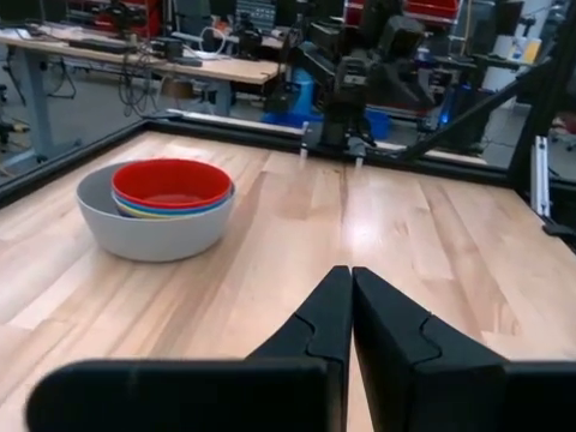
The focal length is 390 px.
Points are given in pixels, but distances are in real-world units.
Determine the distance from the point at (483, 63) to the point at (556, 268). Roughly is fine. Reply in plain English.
roughly 349 centimetres
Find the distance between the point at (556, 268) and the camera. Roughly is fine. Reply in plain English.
It's about 47 centimetres away.
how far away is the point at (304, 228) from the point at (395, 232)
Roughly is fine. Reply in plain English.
Best guess: 12 centimetres.
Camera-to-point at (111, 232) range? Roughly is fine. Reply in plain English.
The point at (111, 232) sits about 37 centimetres away.
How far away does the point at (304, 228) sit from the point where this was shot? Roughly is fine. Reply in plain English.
50 centimetres.
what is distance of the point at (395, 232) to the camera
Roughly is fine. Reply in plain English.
Roughly 51 centimetres from the viewpoint.
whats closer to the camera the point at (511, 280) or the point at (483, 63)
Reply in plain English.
The point at (511, 280) is closer.
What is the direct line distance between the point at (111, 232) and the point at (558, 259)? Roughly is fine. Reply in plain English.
Just about 54 centimetres.
